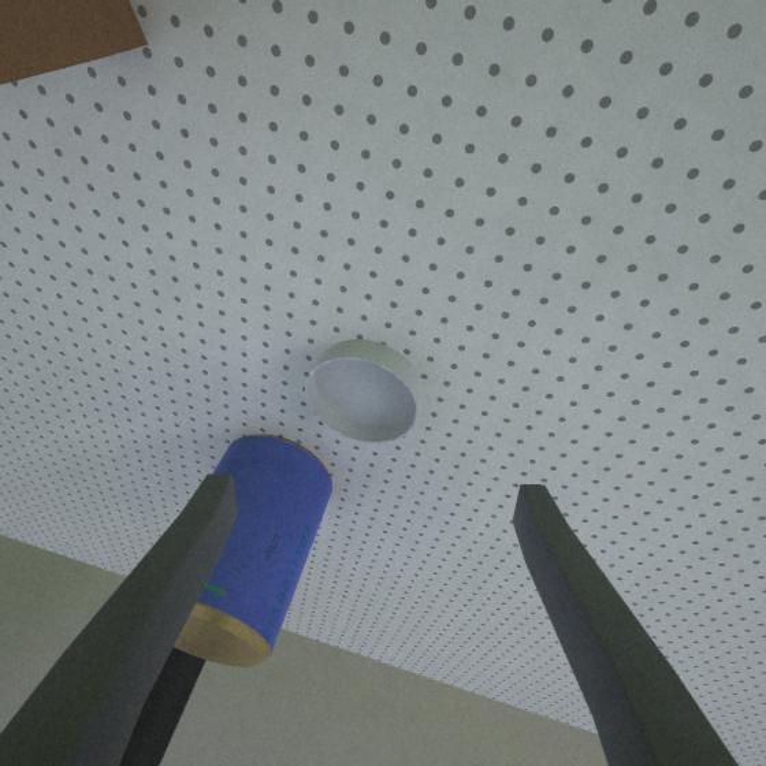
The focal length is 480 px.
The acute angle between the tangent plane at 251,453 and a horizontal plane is 90 degrees.
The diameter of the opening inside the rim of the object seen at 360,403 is 0.056 meters.
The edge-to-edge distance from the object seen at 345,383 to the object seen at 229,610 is 0.043 meters.
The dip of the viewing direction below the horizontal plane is 46 degrees.
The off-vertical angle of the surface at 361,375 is 90 degrees.
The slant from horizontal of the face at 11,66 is 90 degrees.
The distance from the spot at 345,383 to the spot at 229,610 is 0.120 meters.
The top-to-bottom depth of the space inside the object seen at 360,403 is 0.011 meters.
